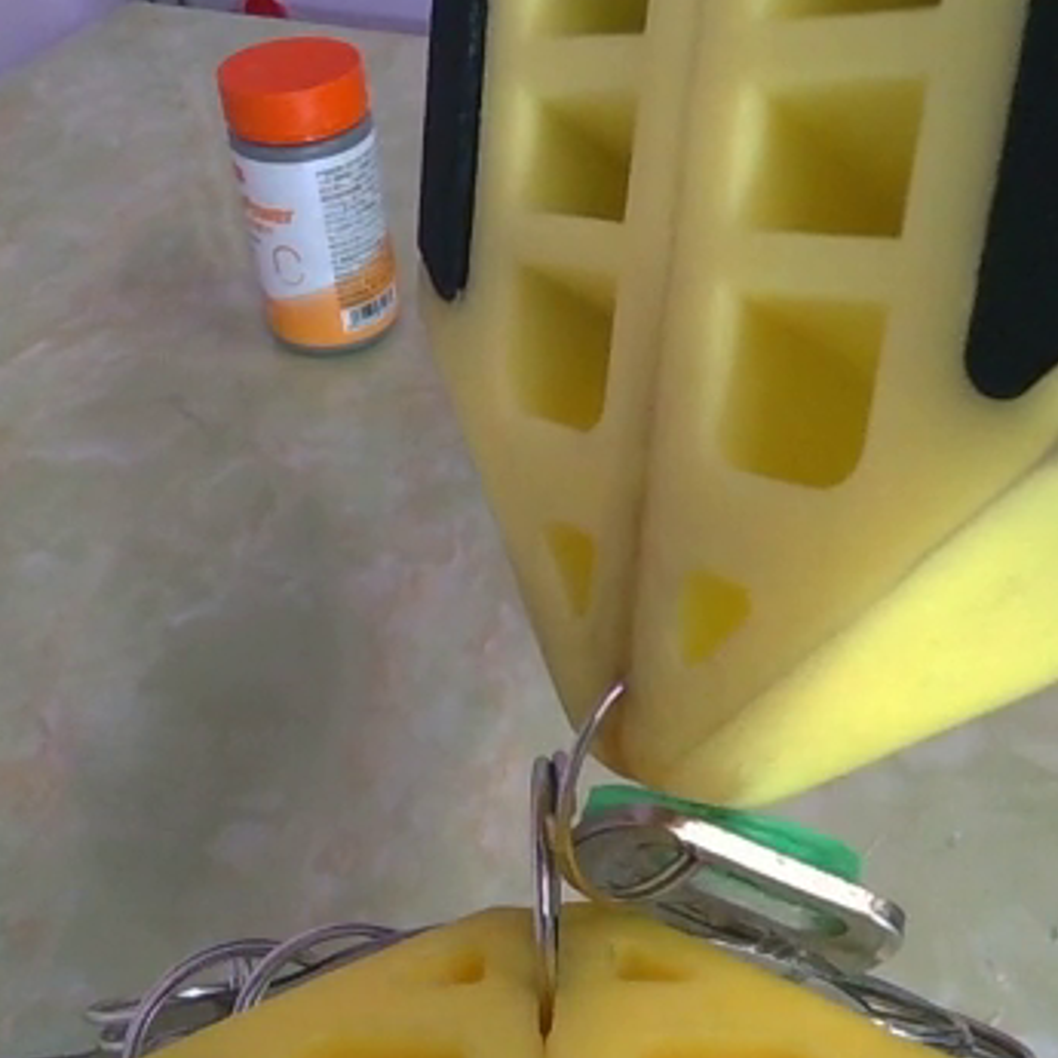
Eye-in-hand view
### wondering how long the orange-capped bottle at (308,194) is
close to 11 cm

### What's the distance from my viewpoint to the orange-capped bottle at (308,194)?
Close to 43 cm.

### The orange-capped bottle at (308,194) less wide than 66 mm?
Yes

